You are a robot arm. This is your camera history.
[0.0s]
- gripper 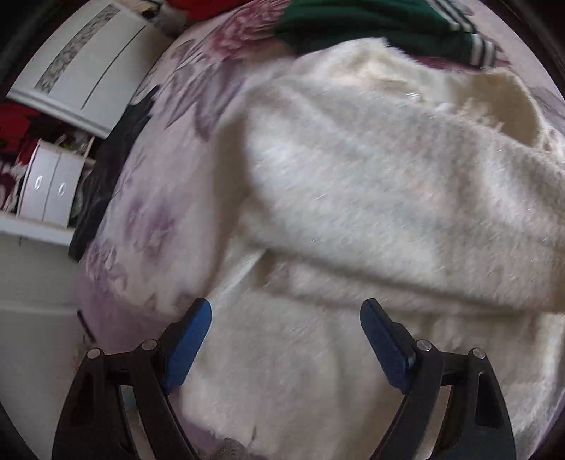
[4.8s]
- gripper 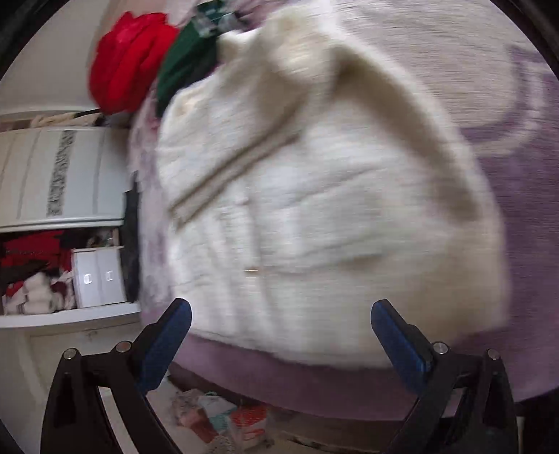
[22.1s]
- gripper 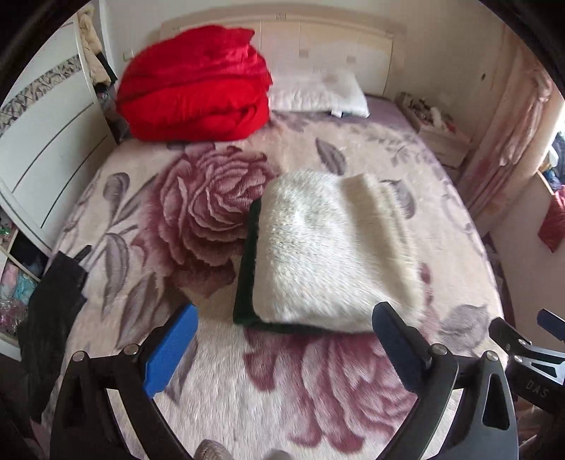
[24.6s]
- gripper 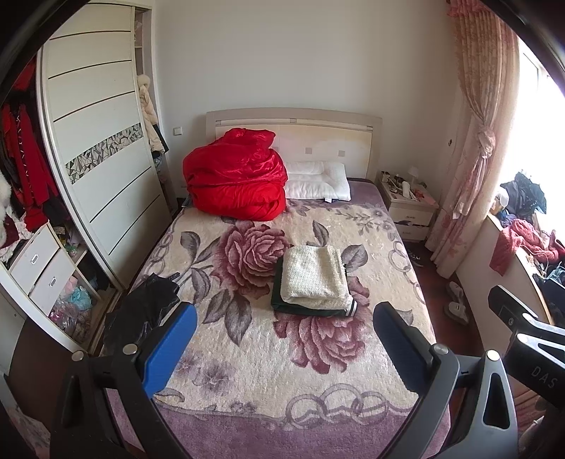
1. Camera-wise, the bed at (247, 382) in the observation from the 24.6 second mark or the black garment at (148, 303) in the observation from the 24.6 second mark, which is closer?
The bed
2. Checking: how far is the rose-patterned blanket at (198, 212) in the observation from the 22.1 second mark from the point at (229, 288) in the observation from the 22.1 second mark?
25.7 cm
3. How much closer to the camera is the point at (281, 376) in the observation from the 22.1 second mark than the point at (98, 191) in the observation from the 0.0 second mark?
9.1 cm
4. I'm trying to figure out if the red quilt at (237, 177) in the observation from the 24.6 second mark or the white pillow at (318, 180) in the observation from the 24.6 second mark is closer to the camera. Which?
The red quilt
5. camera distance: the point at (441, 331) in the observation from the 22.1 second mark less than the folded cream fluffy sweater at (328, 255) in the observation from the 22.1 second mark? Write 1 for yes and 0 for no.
0
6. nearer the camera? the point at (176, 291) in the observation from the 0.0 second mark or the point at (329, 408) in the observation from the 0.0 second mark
The point at (329, 408) in the observation from the 0.0 second mark
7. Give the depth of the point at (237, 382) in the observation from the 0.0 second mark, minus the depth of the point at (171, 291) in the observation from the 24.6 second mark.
-79.0 cm
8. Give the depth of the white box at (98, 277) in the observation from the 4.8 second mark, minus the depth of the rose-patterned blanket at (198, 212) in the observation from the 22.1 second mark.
69.5 cm
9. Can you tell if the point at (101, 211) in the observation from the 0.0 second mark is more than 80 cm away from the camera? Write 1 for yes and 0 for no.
0
